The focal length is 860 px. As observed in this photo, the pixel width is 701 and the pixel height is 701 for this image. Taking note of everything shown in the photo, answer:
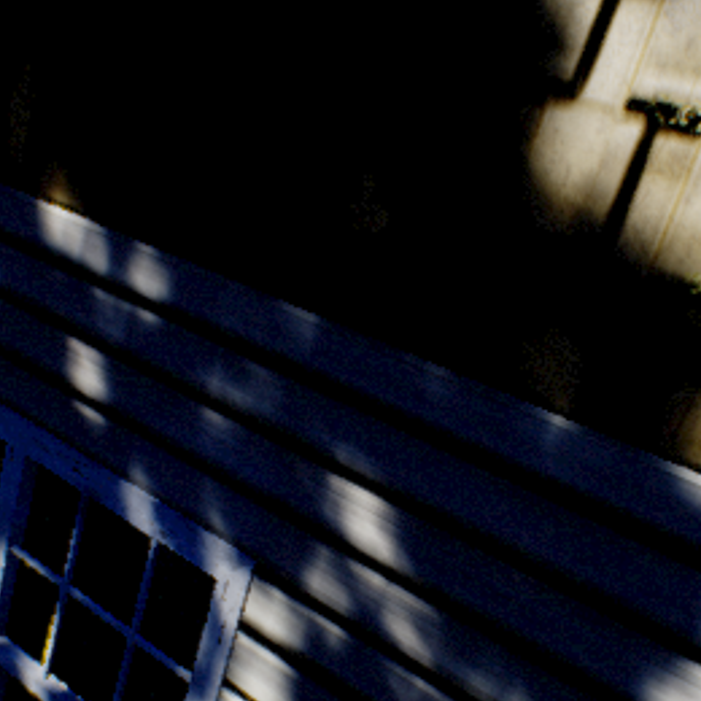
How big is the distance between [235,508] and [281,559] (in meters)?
0.19

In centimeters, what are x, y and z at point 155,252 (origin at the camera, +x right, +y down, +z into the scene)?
(-51, -24, 236)

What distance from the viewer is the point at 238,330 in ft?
7.16

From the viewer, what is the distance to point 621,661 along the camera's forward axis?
5.20ft

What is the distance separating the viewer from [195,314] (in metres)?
2.27

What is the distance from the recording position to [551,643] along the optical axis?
1.67 meters

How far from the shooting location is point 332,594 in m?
1.99

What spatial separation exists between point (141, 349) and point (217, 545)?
1.89 ft

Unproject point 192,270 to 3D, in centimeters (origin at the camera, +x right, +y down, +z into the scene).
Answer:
(-39, -18, 228)

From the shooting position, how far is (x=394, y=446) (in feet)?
6.25

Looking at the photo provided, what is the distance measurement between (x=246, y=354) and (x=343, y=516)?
0.48m

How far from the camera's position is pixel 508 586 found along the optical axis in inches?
68.2

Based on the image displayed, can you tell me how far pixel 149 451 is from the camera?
2.36m

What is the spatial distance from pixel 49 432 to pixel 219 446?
0.68 metres

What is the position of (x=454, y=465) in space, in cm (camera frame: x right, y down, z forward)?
(23, 26, 182)

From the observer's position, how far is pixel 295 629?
2.06m
